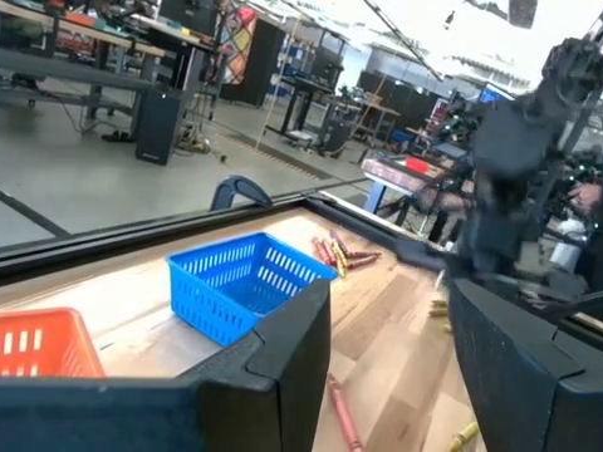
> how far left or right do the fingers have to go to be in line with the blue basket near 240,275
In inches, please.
5.8 inches left
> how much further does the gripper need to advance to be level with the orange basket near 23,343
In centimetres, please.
~11.0 centimetres
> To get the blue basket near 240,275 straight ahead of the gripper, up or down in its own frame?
down
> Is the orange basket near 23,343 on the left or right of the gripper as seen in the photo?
left
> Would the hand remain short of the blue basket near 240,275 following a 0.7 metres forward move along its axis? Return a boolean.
false
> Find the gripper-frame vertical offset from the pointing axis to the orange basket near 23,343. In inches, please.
3.7 inches down
